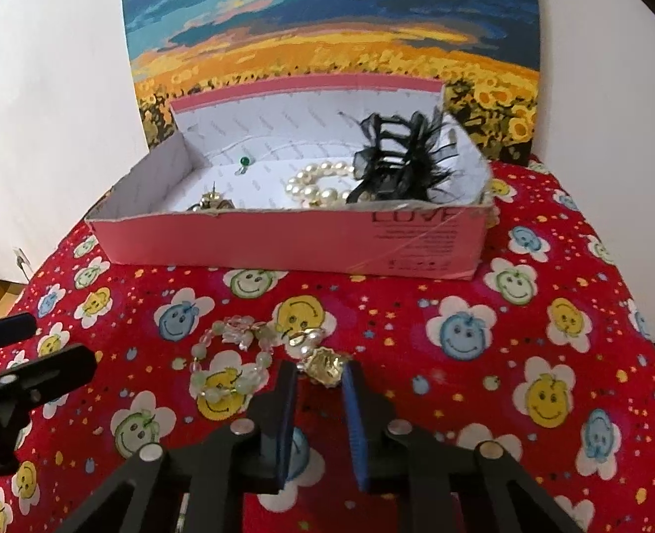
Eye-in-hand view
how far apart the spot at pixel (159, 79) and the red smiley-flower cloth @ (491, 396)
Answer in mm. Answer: 462 mm
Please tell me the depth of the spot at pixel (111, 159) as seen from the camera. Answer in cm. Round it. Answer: 44 cm
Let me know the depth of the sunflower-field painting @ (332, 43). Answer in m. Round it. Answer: 0.26 m
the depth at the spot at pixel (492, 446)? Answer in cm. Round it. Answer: 6 cm
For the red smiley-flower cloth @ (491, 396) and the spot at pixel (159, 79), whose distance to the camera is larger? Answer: the spot at pixel (159, 79)
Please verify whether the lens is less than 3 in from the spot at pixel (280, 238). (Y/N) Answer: N
